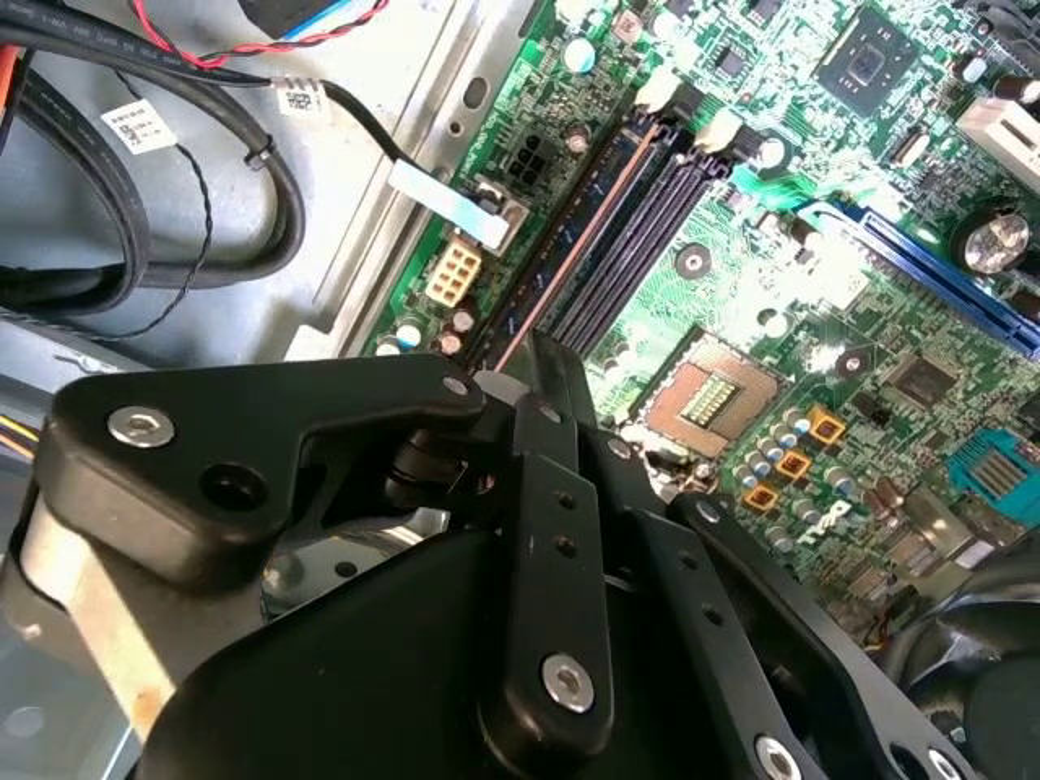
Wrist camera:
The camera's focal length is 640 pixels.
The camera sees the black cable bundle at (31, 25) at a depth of 0.147 m.
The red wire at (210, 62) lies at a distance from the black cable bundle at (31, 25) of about 0.042 m.
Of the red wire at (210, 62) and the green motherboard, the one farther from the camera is the green motherboard.
